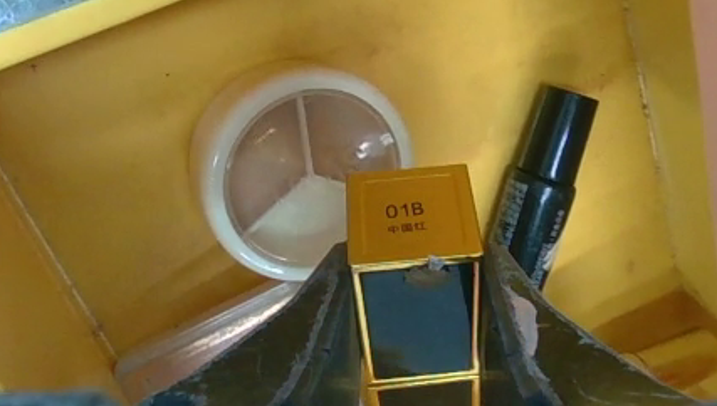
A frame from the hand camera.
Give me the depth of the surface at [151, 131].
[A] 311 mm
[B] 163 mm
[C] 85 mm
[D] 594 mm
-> B
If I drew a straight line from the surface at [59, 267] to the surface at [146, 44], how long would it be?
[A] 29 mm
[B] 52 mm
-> B
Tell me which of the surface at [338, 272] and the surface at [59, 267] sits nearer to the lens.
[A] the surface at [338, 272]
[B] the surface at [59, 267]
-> A
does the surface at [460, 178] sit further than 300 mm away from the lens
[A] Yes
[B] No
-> B
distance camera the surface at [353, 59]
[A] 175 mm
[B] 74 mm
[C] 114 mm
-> A
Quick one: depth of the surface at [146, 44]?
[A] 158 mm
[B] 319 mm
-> A
